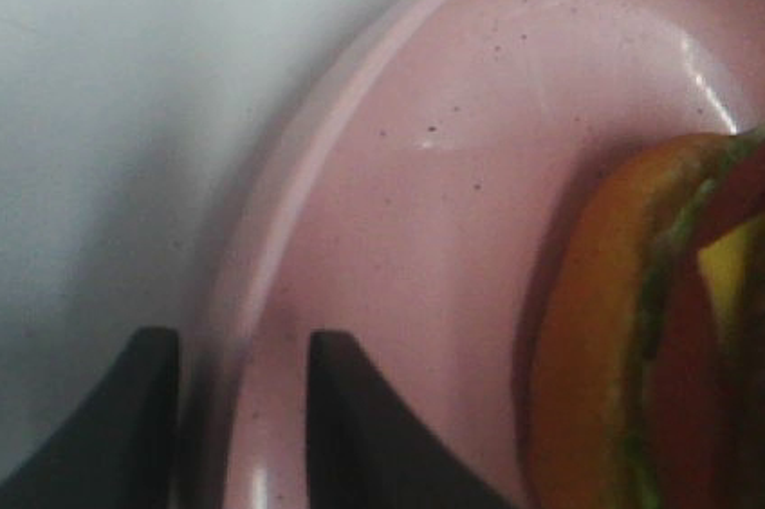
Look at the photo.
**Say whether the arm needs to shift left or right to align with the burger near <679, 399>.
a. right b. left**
a

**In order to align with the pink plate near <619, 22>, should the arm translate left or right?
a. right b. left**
a

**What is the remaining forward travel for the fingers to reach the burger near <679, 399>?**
16 millimeters.

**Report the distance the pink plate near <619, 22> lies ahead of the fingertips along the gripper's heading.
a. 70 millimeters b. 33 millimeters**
a

